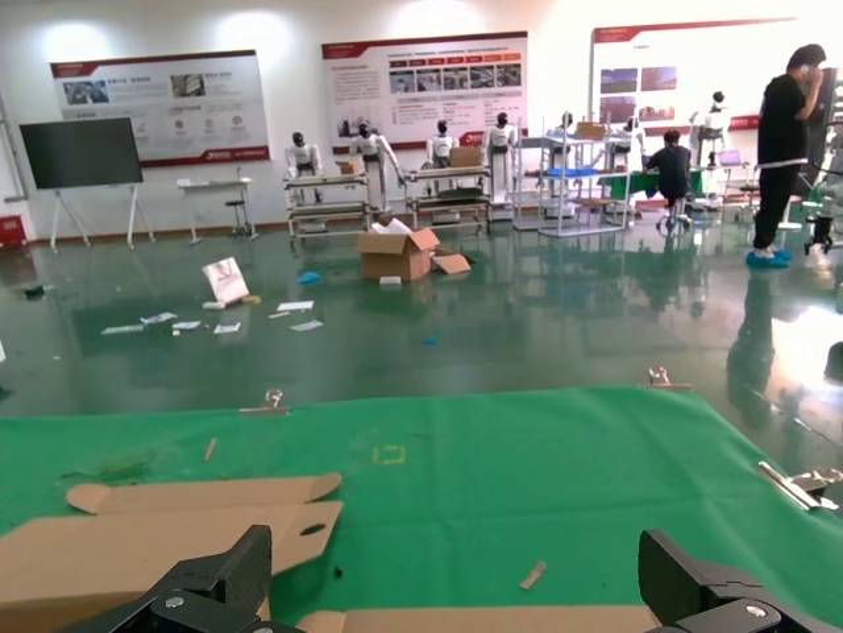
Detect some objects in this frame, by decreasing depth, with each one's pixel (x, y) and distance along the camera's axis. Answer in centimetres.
- black stool: [245, 228], 698.8 cm
- small white table: [189, 187], 681.7 cm
- white humanoid robot: [439, 148], 681.4 cm
- white humanoid robot: [499, 140], 680.8 cm
- white humanoid robot: [302, 158], 678.7 cm
- white humanoid robot: [374, 149], 670.8 cm
- white wall poster: [402, 89], 666.5 cm
- red box: [12, 234], 661.0 cm
- white humanoid robot: [709, 135], 660.1 cm
- white humanoid robot: [628, 153], 659.1 cm
- black flat-screen display: [63, 154], 658.6 cm
- white wall poster: [189, 108], 655.4 cm
- open brown cardboard box: [407, 257], 437.0 cm
- white paper bag: [225, 278], 402.7 cm
- metal clamp: [273, 398], 81.2 cm
- metal clamp: [659, 377], 80.1 cm
- metal clamp: [806, 491], 52.2 cm
- open brown cardboard box: [55, 574], 42.4 cm

